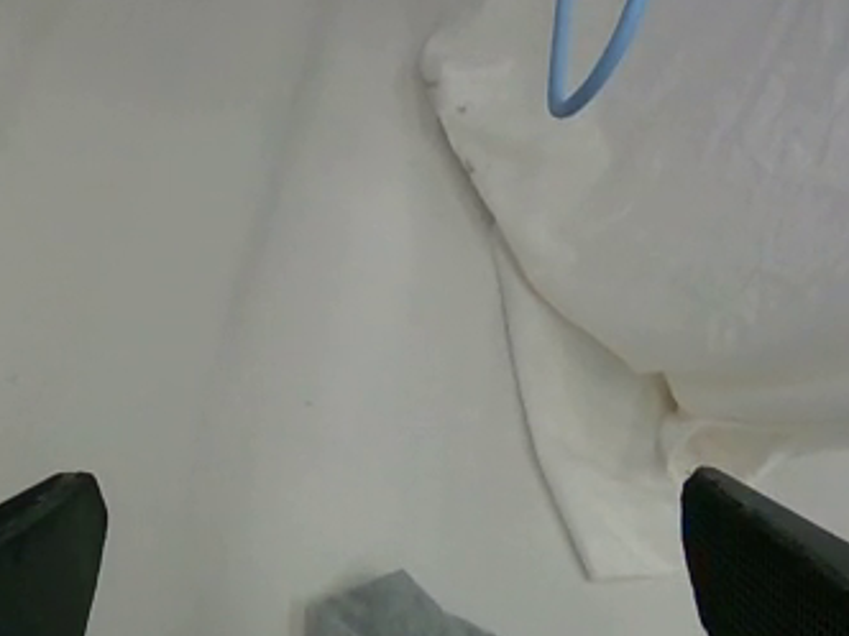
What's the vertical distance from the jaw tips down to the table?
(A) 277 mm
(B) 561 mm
A
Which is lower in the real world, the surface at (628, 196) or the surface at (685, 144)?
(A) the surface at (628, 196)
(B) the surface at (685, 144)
A
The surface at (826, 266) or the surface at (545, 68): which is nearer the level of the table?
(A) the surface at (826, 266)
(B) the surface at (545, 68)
B
